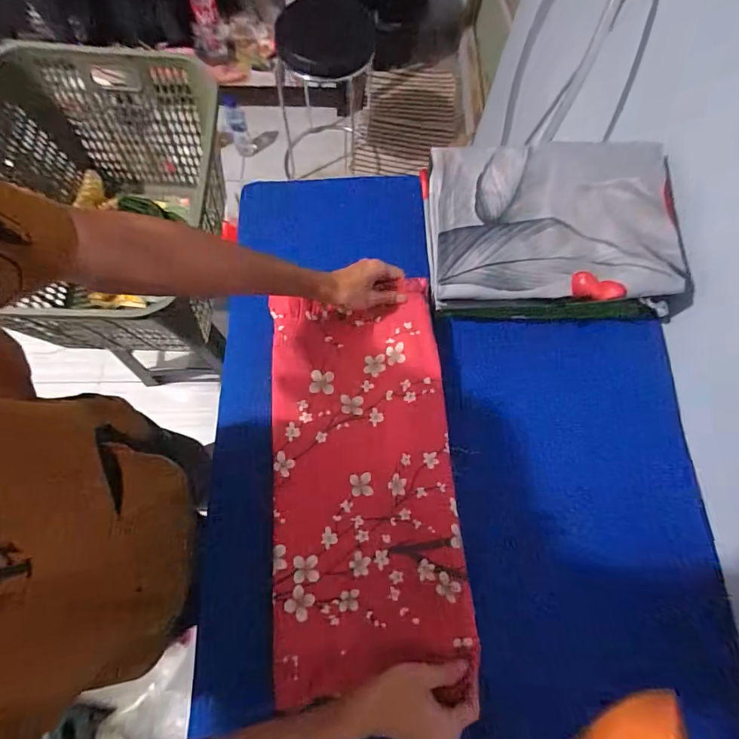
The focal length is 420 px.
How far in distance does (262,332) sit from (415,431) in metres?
0.26

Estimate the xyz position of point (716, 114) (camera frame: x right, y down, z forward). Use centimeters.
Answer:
(93.7, -69.1, 114.9)

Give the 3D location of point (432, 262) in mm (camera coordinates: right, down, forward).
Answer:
(87, -149, 587)

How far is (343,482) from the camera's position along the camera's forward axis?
1.841 ft

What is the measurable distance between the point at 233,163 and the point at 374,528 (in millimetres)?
1605

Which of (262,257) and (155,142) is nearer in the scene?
(262,257)

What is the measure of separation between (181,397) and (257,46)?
132.8 centimetres

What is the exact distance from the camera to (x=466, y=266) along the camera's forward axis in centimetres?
58.0

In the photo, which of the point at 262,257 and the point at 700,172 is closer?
the point at 262,257

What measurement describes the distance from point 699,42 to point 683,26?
0.07 meters

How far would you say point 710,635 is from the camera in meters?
0.51

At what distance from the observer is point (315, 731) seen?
1.226 feet

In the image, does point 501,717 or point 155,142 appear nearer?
point 501,717

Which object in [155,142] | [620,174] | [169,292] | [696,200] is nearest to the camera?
[169,292]

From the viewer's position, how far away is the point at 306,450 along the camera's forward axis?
0.57 metres

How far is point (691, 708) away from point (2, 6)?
7.787ft

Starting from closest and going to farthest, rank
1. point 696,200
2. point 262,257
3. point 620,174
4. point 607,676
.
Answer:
point 262,257 → point 607,676 → point 620,174 → point 696,200

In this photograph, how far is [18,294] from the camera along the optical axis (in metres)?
0.30

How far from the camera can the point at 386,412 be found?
1.924ft

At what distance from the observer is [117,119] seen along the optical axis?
0.93 m

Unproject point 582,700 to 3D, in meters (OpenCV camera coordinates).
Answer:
(0.261, 0.405, 0.520)

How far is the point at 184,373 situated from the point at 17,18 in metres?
1.30

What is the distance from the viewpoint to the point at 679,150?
1.25 m
